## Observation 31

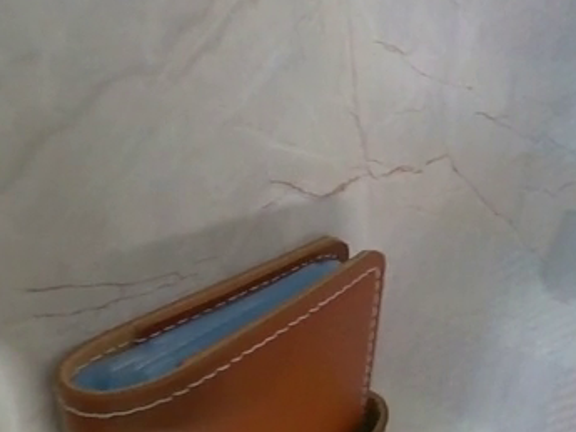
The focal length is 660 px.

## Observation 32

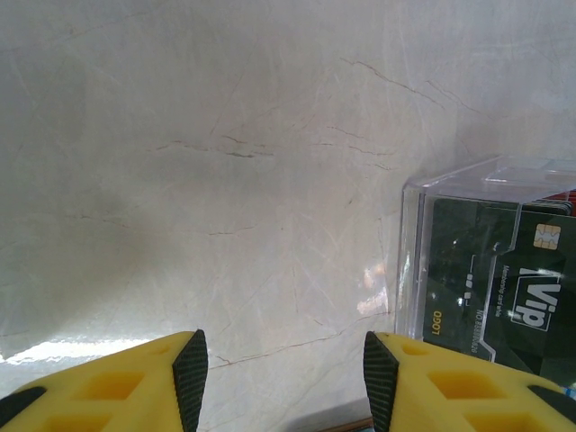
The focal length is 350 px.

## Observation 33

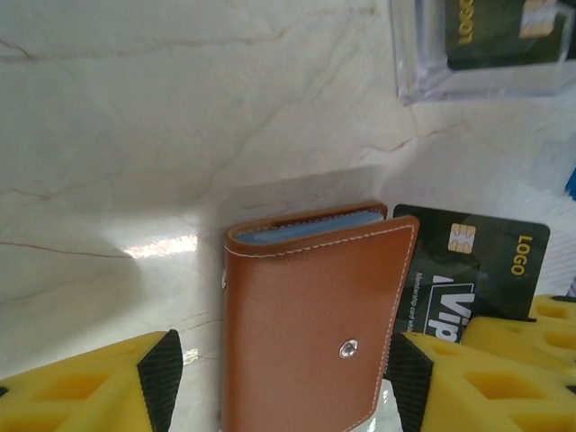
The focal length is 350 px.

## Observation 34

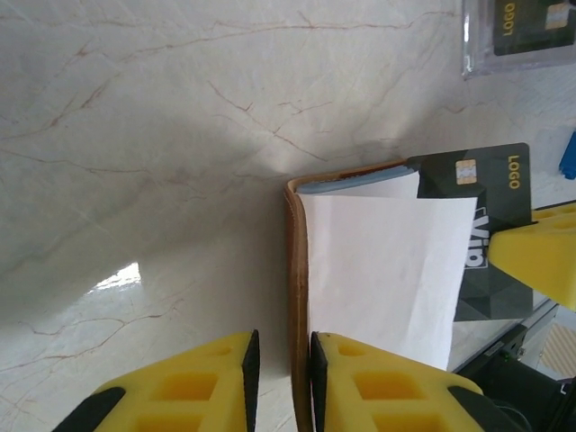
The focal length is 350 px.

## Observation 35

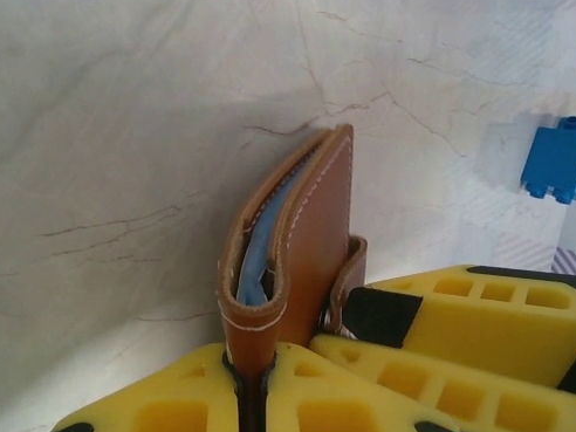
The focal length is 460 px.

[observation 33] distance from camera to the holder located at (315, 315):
123 mm
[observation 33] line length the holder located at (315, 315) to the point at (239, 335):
28 mm
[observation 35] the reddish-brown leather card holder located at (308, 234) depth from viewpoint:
104 mm
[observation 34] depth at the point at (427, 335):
157 mm
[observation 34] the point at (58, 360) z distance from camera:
104 mm
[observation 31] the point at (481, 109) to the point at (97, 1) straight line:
125 mm
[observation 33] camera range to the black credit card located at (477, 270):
136 mm
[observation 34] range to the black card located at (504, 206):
164 mm
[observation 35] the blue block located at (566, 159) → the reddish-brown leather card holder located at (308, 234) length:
273 mm
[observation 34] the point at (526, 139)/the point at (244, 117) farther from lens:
the point at (526, 139)
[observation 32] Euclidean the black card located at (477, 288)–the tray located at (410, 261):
35 mm
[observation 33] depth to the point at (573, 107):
243 mm
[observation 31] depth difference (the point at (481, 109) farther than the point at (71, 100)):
99 mm
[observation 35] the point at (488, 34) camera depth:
216 mm
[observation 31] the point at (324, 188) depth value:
143 mm
